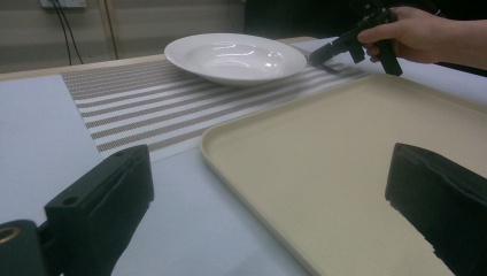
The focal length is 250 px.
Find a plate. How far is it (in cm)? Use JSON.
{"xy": [236, 60], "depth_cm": 43.0}
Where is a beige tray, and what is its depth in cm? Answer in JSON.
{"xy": [298, 156], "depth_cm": 23.4}
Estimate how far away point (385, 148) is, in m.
0.257
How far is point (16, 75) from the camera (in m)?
0.358
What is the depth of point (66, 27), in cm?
115.2
